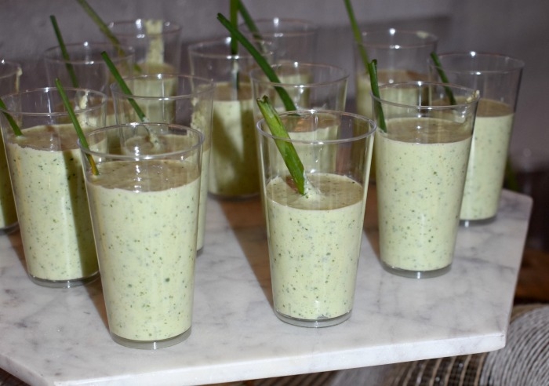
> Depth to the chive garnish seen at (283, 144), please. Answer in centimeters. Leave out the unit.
50.3
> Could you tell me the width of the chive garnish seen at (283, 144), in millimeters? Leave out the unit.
6
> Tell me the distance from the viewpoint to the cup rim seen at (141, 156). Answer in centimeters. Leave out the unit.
47.5
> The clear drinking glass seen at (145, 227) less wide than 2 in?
yes
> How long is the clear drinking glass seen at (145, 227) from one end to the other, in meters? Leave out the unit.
0.086
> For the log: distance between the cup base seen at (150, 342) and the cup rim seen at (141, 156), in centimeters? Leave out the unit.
8.1
